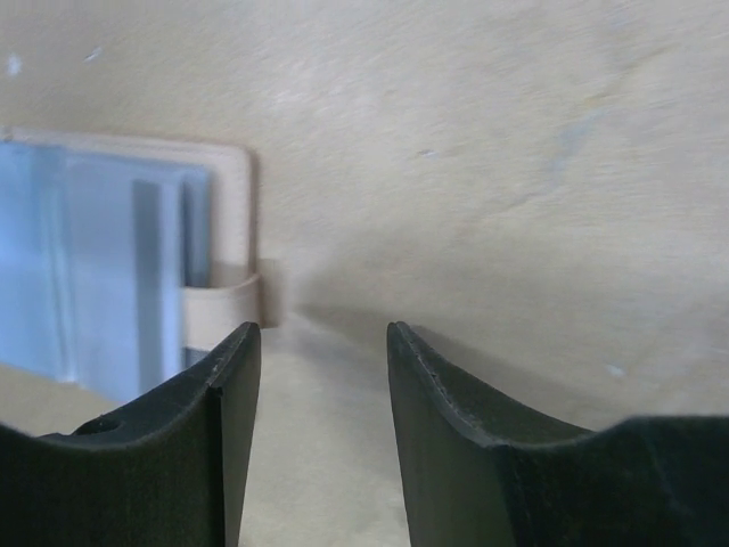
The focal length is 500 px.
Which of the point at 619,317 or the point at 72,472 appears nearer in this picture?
the point at 72,472

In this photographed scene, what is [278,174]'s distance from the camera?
0.15 meters

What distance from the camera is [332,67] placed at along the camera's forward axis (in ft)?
0.46

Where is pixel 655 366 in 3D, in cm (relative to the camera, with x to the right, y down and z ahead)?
(7.7, 2.5, 13.6)

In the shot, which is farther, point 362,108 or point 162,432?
point 362,108

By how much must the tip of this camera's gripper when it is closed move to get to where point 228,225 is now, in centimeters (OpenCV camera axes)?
(-3.1, -3.3, 0.7)

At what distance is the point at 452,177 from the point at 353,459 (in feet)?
0.33

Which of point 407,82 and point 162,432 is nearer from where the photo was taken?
point 162,432

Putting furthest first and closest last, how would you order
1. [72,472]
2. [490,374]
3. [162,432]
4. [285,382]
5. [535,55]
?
[285,382] > [490,374] > [535,55] > [162,432] > [72,472]

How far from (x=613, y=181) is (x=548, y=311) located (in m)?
0.04

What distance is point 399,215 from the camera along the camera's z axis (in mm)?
145

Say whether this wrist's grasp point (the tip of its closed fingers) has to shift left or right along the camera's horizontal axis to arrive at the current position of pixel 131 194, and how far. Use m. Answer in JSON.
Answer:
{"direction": "left", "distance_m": 0.064}

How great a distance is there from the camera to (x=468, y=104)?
0.13 m

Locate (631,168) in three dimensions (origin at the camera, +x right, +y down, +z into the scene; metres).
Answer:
(0.065, -0.026, 0.126)

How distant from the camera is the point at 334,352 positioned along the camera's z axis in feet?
0.53

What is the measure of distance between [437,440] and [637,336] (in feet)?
0.26

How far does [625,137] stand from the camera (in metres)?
0.12

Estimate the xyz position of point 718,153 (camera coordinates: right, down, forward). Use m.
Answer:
(0.082, -0.028, 0.120)

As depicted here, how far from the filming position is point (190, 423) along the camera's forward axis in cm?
7.5

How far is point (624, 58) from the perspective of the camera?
0.12m

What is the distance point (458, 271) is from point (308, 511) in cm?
11.0

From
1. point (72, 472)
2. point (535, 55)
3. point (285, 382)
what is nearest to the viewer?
point (72, 472)

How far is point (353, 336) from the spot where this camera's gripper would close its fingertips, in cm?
1.4

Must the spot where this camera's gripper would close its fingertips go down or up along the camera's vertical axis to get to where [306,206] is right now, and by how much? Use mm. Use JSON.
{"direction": "up", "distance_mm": 38}

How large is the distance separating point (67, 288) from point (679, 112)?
200mm

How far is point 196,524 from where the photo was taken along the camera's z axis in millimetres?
76
